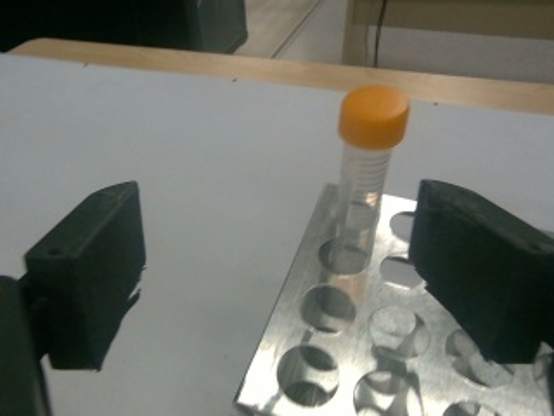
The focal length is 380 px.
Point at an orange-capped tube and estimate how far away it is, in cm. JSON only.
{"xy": [374, 108], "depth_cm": 11.5}
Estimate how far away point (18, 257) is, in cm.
25.0
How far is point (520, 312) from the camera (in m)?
0.074
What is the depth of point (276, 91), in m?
0.383
